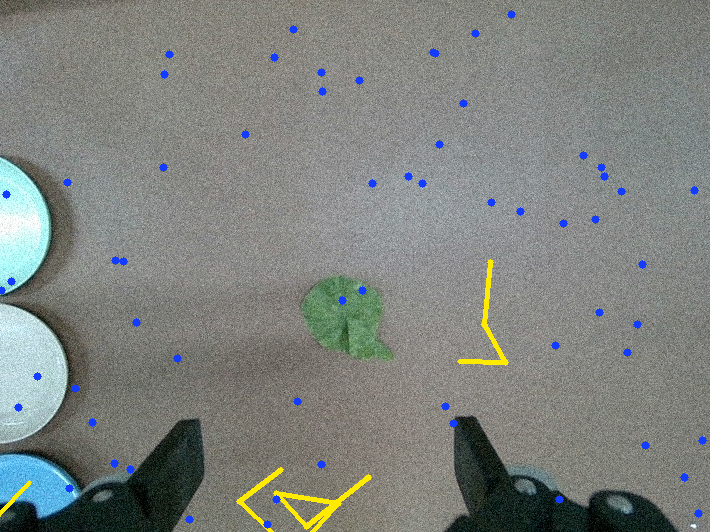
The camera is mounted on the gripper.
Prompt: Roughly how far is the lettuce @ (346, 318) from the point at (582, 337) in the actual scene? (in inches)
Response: 13.6

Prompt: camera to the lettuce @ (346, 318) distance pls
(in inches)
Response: 23.8

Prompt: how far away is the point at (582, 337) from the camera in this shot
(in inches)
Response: 24.4

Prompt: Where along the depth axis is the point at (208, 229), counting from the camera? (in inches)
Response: 23.6

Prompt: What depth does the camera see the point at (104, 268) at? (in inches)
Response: 23.7

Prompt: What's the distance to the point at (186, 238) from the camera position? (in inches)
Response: 23.6

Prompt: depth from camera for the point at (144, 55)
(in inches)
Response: 22.8

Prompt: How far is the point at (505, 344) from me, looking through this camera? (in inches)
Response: 24.4

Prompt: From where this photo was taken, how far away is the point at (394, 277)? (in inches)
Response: 24.0

